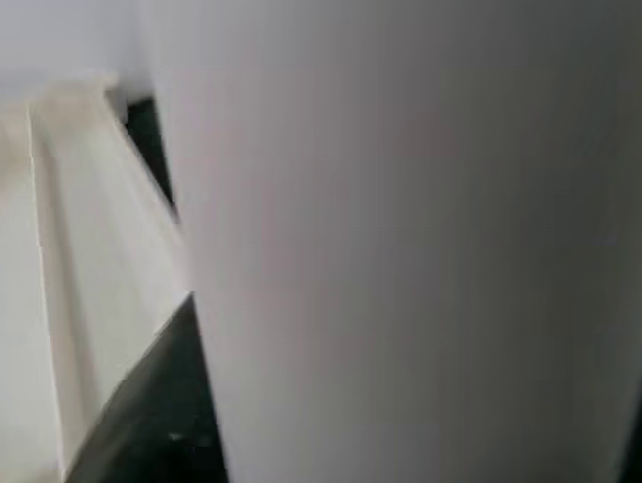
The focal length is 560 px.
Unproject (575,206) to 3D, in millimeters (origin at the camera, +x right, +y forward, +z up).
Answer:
(23, 49, 3)

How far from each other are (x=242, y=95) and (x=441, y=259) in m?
0.024

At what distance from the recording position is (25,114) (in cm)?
37.8

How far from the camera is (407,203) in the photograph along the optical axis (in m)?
0.050

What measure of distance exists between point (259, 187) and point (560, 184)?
0.091 ft

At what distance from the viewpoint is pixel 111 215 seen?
276 millimetres

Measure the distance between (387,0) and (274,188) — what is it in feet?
0.064

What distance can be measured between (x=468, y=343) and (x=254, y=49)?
0.034 metres

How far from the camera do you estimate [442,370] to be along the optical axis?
0.057 meters

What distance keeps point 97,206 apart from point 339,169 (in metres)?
0.260

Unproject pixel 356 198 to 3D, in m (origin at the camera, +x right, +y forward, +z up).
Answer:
(0.003, 0.051, 0.004)

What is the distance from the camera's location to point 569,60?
0.045m

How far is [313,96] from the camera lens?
49mm

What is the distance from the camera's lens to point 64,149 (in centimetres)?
33.6

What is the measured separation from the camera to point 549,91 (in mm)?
45

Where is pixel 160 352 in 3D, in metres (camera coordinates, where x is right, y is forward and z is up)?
(-0.019, 0.067, -0.013)

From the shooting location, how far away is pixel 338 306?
0.183ft
